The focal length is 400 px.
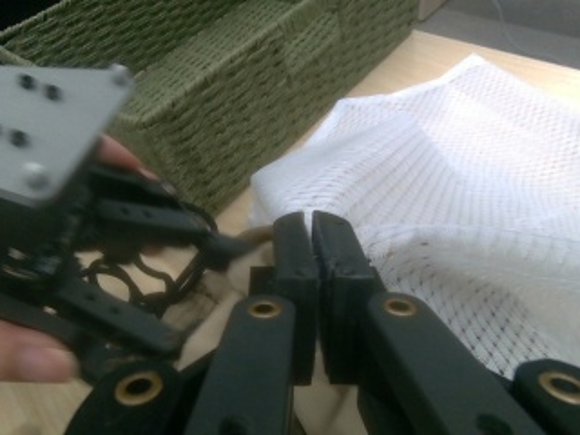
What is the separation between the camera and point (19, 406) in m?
0.271

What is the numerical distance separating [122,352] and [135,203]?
7.0 cm

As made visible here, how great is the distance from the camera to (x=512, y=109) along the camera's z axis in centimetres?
38.0

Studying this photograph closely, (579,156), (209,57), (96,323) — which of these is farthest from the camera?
(209,57)

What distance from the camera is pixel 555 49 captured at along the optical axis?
1.506 metres

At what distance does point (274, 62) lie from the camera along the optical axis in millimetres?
321

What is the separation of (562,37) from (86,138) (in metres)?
1.923

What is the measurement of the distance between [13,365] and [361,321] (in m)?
0.121

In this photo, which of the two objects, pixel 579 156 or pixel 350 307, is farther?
pixel 579 156

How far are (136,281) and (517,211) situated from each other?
0.298 metres

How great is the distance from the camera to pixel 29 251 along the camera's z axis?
0.135 metres

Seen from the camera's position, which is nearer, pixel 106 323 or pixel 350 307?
pixel 350 307

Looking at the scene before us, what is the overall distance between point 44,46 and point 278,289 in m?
0.453

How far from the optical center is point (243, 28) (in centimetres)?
53.5

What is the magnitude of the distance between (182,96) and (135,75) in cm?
27.6

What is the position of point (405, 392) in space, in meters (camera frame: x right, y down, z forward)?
(0.016, 0.024, 0.055)

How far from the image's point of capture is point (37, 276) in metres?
0.135

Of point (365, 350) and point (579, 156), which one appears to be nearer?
point (365, 350)

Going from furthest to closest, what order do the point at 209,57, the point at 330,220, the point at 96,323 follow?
the point at 209,57 > the point at 96,323 > the point at 330,220

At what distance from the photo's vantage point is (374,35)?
16.50 inches

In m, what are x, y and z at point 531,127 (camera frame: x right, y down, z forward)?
(0.218, -0.081, 0.365)

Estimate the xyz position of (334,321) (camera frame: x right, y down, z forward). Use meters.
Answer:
(0.009, 0.021, 0.078)

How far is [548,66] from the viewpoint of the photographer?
0.414 metres
